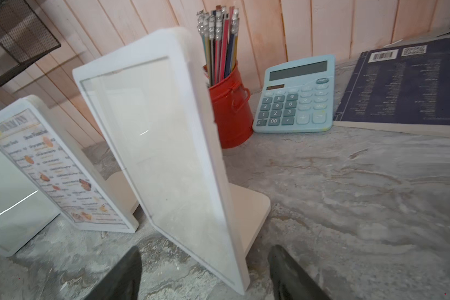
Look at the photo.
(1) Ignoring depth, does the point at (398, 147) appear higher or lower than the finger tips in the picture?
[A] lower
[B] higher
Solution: B
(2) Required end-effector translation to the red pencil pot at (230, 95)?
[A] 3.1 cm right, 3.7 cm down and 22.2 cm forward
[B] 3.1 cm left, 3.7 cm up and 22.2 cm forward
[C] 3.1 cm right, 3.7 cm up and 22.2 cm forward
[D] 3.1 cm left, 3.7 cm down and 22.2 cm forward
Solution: C
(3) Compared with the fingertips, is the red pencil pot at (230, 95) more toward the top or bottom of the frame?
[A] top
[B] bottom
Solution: A
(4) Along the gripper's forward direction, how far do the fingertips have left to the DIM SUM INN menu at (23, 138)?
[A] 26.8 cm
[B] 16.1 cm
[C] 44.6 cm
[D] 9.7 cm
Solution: B
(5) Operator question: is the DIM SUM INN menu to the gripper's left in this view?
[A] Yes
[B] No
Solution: A
